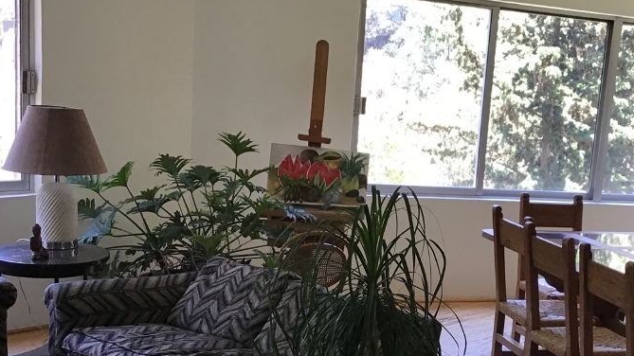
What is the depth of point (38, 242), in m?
4.59
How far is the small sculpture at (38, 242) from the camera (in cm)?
463.4
